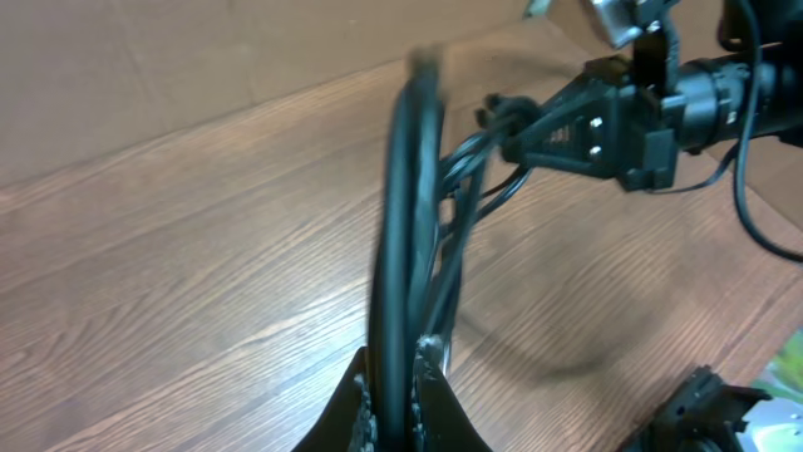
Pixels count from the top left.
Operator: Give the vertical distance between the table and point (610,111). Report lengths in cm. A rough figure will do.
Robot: roughly 38 cm
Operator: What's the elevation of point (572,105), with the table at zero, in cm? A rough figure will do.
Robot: roughly 37 cm
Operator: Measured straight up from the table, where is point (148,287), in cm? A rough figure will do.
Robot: roughly 0 cm
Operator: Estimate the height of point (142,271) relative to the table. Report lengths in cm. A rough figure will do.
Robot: roughly 0 cm
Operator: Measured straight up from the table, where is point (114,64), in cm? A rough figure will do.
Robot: roughly 14 cm
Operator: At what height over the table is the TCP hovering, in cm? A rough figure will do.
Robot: roughly 44 cm
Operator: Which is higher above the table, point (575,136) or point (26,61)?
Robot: point (575,136)
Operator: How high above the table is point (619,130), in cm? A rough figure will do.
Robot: roughly 37 cm
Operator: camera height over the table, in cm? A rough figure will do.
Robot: roughly 54 cm
